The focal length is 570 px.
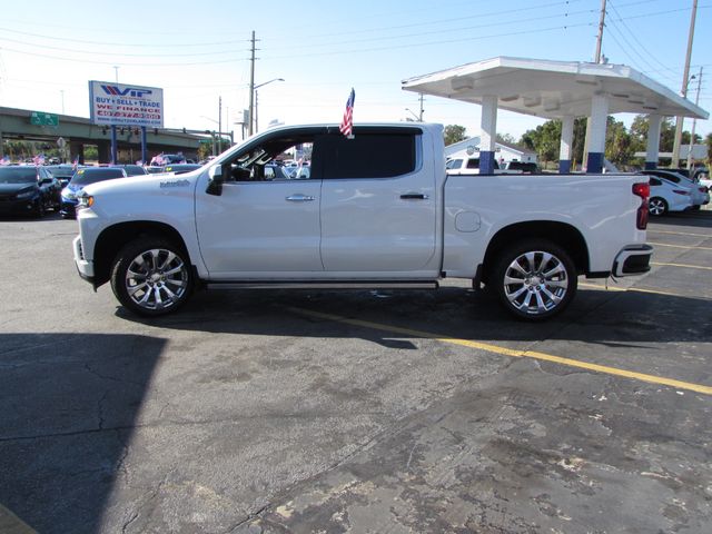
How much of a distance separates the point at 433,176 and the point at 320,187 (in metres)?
1.19

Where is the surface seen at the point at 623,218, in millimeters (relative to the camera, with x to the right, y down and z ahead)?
(2827, -511, 5992)

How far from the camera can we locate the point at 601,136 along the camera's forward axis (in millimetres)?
21000

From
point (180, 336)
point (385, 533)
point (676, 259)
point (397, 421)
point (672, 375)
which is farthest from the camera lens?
point (676, 259)

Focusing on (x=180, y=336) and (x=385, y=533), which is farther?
(x=180, y=336)

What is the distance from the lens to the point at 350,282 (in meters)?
6.06

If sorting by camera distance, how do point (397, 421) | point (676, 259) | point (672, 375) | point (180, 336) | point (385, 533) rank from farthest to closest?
point (676, 259) → point (180, 336) → point (672, 375) → point (397, 421) → point (385, 533)

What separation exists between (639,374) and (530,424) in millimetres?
1521

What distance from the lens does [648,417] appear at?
13.1ft

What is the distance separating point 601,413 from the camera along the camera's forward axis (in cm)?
406

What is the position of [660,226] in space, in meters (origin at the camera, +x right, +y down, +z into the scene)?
(9.54, -1.27, 17.78)

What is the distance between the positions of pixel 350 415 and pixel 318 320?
2410 millimetres

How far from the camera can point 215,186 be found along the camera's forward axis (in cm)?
591

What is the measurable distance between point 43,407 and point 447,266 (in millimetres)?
3946

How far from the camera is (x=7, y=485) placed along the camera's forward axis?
3.09 m

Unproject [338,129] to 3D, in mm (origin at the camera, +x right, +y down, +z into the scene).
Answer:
(-184, -1470, 6066)

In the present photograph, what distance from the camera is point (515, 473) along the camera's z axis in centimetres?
327

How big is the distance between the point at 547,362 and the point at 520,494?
220cm

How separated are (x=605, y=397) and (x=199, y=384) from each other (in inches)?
124

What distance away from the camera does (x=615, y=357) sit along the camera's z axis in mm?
5195

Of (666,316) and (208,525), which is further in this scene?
(666,316)

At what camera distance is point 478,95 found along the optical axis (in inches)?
955
